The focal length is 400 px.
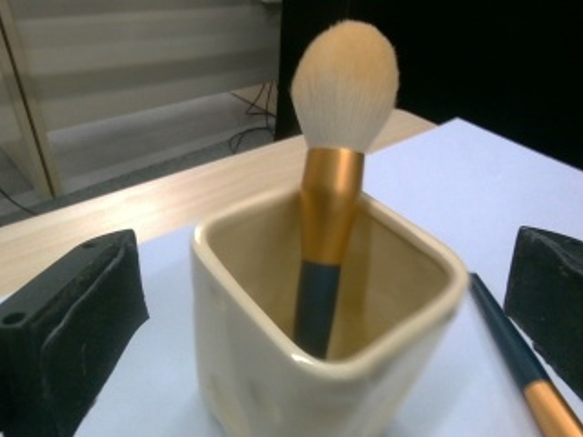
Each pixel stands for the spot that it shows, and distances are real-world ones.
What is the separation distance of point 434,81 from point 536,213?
766mm

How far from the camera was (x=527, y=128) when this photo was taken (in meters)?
0.891

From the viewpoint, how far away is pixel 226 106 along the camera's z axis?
1959mm

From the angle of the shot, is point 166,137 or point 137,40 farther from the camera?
point 166,137

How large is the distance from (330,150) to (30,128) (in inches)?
52.34

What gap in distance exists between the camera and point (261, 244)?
172mm

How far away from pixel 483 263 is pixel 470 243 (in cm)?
2.4

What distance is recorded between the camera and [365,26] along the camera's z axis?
0.500ft

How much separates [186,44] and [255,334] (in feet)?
4.960

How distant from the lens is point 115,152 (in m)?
1.534

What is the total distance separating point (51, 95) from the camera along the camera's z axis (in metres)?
1.180

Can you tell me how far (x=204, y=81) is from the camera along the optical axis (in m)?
1.565

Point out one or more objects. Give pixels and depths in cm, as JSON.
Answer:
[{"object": "cream square cup", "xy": [263, 383], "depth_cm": 12.3}, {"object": "makeup brush", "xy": [345, 86], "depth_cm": 14.3}]

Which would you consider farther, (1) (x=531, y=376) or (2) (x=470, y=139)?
(2) (x=470, y=139)

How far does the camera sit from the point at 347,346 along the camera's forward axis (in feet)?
0.708

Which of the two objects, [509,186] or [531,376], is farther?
[509,186]

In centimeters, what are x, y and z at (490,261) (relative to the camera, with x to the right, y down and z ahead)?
(16.1, 3.5, 32.1)

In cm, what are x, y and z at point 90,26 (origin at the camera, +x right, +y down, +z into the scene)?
(-59.9, -57.2, 115.7)
